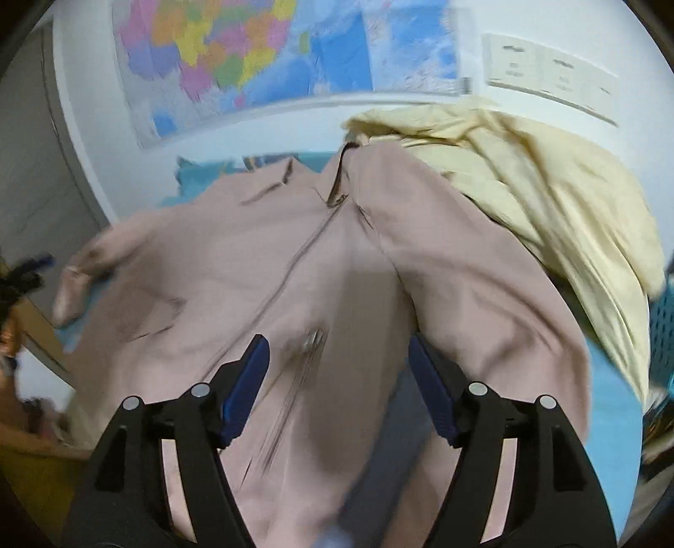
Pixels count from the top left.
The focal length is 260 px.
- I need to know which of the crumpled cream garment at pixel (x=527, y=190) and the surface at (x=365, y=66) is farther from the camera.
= surface at (x=365, y=66)
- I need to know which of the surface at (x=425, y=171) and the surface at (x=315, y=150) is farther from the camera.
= surface at (x=315, y=150)
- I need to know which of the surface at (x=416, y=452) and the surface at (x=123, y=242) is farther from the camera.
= surface at (x=123, y=242)
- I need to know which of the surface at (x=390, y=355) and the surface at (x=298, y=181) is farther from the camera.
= surface at (x=298, y=181)
